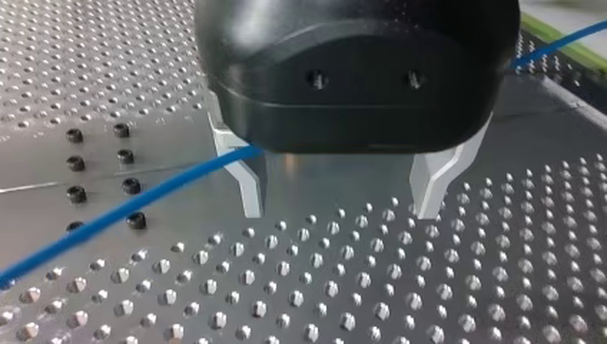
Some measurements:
Q: Camera-to-spot at pixel x=32, y=138 range? A rough figure will do.
A: 12 in
Q: What's the distance to the spot at pixel x=408, y=39 from the camera position? A rough figure will do.
A: 3 in
Q: Could you tell me how far apart the spot at pixel x=188, y=119 and the spot at pixel x=423, y=99 really are? A rough figure will do.
A: 11 in
Q: how far between the spot at pixel x=397, y=116 and the spot at pixel x=481, y=298
A rough figure will do.
A: 7 in
Q: Find the depth of the spot at pixel x=188, y=119. A rough figure will do.
A: 13 in
Q: Is the spot at pixel x=481, y=298 more remote from the camera than the spot at pixel x=397, y=116?
A: yes
